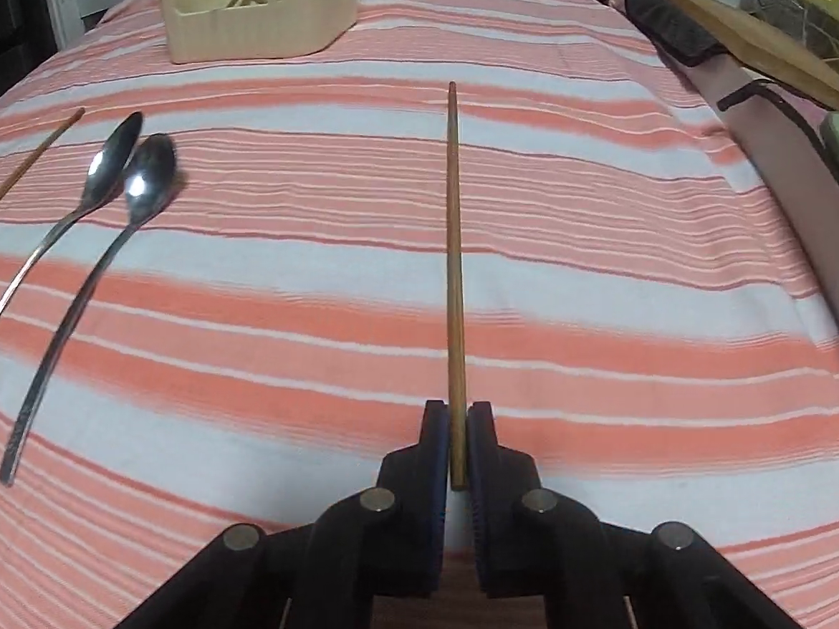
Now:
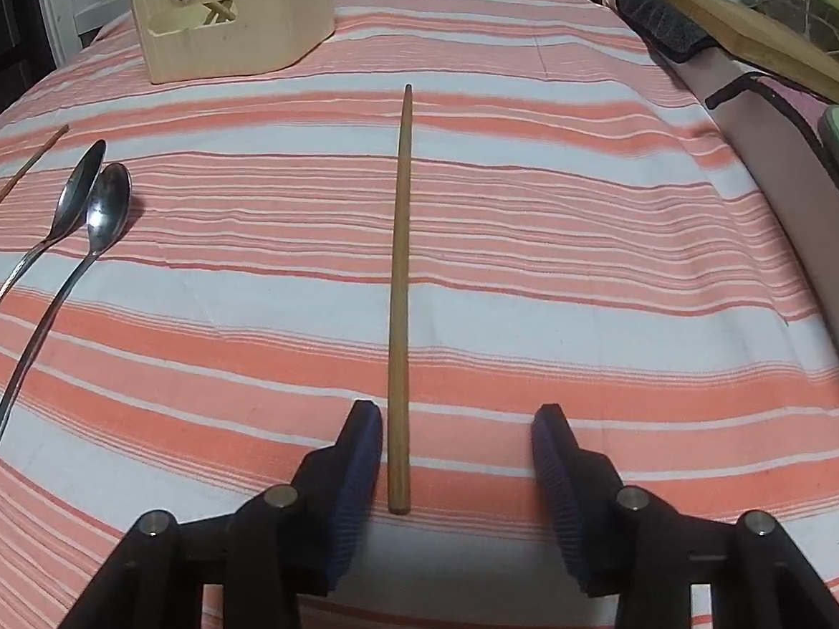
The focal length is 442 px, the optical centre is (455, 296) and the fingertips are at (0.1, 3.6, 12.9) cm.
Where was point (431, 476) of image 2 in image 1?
[513, 424]
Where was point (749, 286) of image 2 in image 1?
[761, 267]
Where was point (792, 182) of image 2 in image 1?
[796, 179]
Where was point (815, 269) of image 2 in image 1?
[818, 255]
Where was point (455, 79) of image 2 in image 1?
[485, 72]
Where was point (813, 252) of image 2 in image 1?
[816, 240]
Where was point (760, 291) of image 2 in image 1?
[771, 271]
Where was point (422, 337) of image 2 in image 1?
[490, 301]
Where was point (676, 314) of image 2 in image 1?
[703, 288]
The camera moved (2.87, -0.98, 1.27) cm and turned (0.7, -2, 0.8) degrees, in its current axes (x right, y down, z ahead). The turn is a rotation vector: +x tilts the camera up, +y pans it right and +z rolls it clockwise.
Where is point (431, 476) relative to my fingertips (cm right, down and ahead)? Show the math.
In image 1: (513, 424)
Lens distortion: small
Corrected for the turn = (513, 424) rotated by (-0.7, 2, -0.8) degrees = (531, 430)
Parallax in x = 531 - 431 = 100 px
Pixels from centre = 531 - 455 = 76 px
Depth = (focal length · move right - pixels from centre · move ahead) / parallax = (442 · 2.87 - 76 · 1.27) / 100 = (1268.54 - 96.52) / 100 = 1172.02 / 100 = 11.7 cm
Right of the camera ≈ -0.7 cm
Down from the camera ≈ 5.1 cm
Offset = (right, down, depth) - fingertips = (-0.7, 5.1, 11.7) - (0.1, 3.6, 12.9) = (-0.8, 1.5, -1.2) cm
Would closing now pinch that exact spot? maybe
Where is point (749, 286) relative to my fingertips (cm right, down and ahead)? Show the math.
In image 1: (761, 267)
Lens distortion: too large to triangulate
Estimated depth ≈ 15.3 cm
Right of the camera ≈ 12.1 cm
Down from the camera ≈ -0.4 cm
Offset = (right, down, depth) - fingertips = (12.1, -0.4, 15.3) - (0.1, 3.6, 12.9) = (12.0, -4.0, 2.4) cm
Would closing now pinch that exact spot? no
